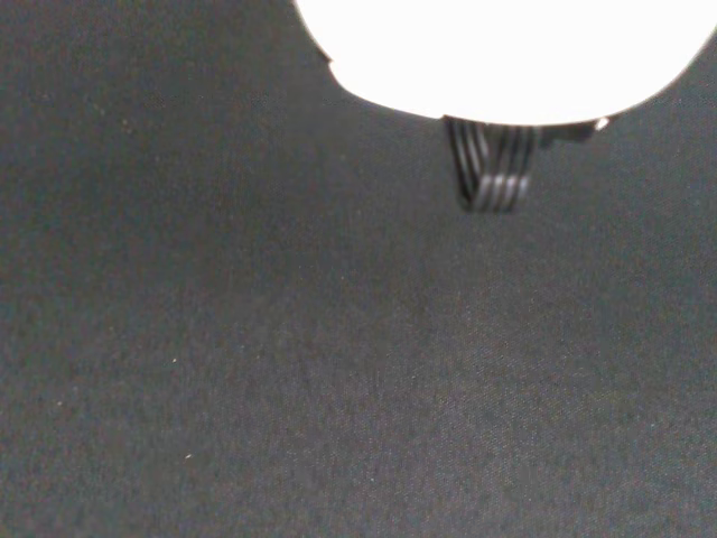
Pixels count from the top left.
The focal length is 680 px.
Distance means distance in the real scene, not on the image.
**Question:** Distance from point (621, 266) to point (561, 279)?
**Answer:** 0.8 in

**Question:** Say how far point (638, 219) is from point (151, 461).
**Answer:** 6.8 in

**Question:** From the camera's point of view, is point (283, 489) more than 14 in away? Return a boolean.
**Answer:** False

